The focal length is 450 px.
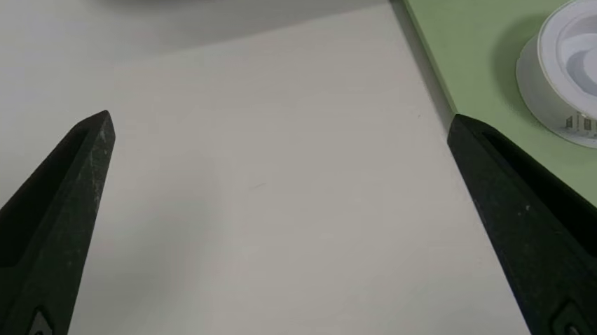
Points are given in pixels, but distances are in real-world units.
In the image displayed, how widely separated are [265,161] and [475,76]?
0.571 feet

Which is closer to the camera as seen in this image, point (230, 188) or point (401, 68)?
point (230, 188)

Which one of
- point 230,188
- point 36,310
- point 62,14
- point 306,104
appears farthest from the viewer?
point 62,14

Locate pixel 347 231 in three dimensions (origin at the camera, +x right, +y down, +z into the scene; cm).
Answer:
(3.2, 4.4, 31.8)

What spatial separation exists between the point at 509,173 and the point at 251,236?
9.05 inches

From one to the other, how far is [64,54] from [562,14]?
0.386 meters

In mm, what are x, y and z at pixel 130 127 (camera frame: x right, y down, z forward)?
(-131, -31, 337)

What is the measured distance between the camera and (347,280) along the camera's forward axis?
307 millimetres

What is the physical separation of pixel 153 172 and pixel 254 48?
129 mm

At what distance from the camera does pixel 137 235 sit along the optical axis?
311 mm

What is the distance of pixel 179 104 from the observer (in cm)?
34.5

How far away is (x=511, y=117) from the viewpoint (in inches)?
13.69

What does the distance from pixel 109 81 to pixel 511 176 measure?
32.6cm

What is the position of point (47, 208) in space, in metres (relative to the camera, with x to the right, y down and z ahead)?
(-0.048, 0.008, 0.082)

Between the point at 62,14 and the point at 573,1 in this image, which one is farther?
the point at 62,14

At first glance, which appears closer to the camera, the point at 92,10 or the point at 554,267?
the point at 554,267

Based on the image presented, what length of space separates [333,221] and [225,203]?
7.6cm

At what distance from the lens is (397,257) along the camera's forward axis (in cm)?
31.3

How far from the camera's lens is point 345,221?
1.050ft

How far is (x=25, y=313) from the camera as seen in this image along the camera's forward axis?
0.068 metres

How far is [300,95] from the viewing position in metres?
0.351

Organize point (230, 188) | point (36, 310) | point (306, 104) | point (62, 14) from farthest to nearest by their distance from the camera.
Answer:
point (62, 14) → point (306, 104) → point (230, 188) → point (36, 310)

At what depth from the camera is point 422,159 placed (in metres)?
0.337
